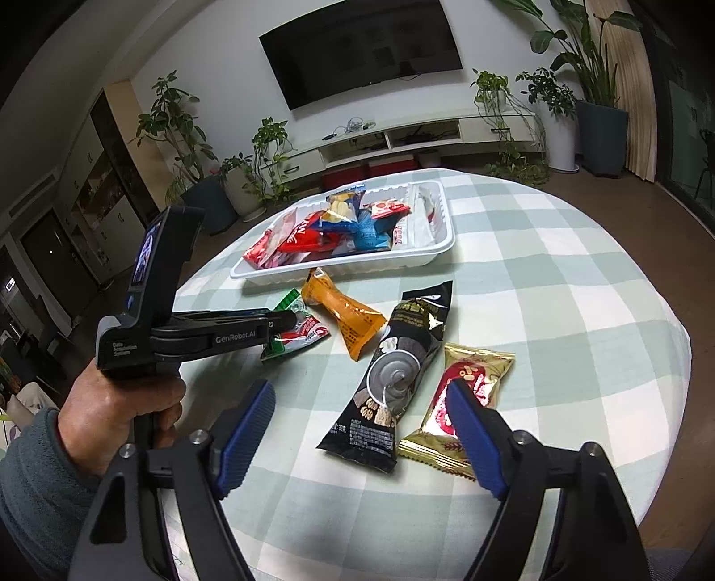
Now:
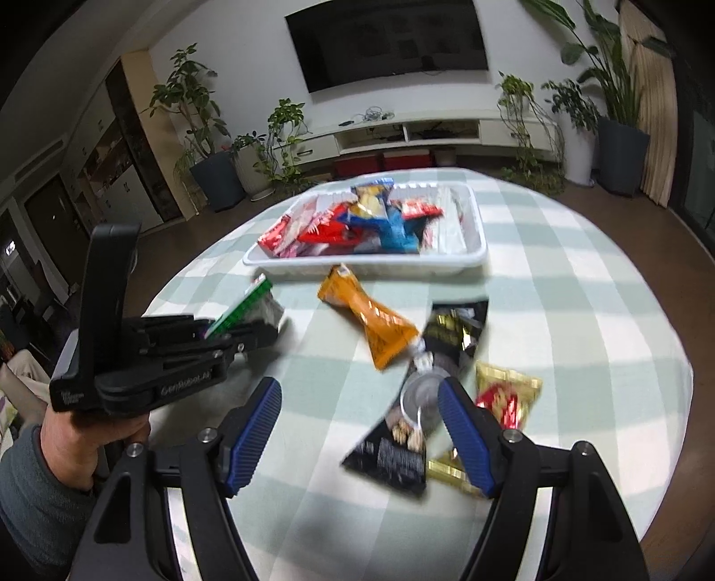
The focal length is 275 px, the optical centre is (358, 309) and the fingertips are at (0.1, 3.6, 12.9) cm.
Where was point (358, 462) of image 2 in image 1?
[333, 444]
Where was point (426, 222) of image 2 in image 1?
[396, 220]
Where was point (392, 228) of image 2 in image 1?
[364, 229]
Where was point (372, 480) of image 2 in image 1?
[348, 461]
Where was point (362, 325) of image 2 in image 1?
[336, 320]
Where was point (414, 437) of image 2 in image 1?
[379, 413]
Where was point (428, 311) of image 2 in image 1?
[398, 301]
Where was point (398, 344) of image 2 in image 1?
[368, 333]
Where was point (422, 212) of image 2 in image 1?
[389, 211]
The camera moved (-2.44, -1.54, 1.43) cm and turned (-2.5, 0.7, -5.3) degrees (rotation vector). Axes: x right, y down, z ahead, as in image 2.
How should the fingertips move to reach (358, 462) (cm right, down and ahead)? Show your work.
In image 1: (333, 444)
Lens distortion: too large to triangulate
Depth ≈ 14.3 cm
Right of the camera ≈ 0.0 cm
Down from the camera ≈ 8.9 cm
Offset = (right, down, depth) − fingertips = (0.0, 8.9, 14.3) − (0.1, 3.6, 12.9) = (-0.1, 5.3, 1.4) cm
Would closing now pinch that exact spot? no
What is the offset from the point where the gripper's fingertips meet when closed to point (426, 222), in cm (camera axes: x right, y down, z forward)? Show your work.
In image 1: (396, 220)
Lens distortion: too large to triangulate
Depth ≈ 27.5 cm
Right of the camera ≈ 7.3 cm
Down from the camera ≈ -9.3 cm
Offset = (right, down, depth) − fingertips = (7.3, -9.3, 27.5) − (0.1, 3.6, 12.9) = (7.2, -12.9, 14.6) cm
Would closing now pinch that exact spot? no
